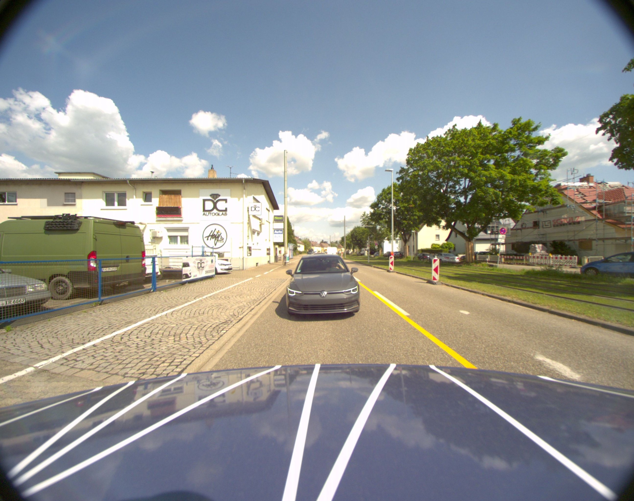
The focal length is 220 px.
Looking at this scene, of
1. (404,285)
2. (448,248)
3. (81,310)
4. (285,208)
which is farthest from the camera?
(448,248)

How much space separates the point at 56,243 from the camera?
21.8ft

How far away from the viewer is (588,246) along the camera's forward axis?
956 inches

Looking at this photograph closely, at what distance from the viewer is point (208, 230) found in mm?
17871

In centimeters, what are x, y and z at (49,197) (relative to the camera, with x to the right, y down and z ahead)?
(-2182, -452, 1808)

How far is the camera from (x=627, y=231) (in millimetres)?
21448

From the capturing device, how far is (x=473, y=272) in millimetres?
16746

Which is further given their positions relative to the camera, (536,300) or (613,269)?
(613,269)

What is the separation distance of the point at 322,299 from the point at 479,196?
66.3 feet

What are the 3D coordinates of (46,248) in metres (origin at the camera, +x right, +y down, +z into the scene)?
(-8.05, -0.13, 6.60)

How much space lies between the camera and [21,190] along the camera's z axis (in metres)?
17.9

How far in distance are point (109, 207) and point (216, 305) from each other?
18.6m

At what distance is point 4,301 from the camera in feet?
14.9

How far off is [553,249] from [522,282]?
81.1ft

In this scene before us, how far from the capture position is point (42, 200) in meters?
17.9

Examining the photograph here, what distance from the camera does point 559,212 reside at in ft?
88.6

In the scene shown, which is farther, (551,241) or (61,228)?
(551,241)

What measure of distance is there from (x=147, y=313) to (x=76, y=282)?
5.44 ft

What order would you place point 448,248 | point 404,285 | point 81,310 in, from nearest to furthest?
point 81,310 → point 404,285 → point 448,248

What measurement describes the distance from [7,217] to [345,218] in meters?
47.1

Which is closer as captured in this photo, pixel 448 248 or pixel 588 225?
pixel 588 225

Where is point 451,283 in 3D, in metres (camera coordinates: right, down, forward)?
(6.46, 1.48, 10.81)

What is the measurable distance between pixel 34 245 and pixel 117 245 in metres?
1.89
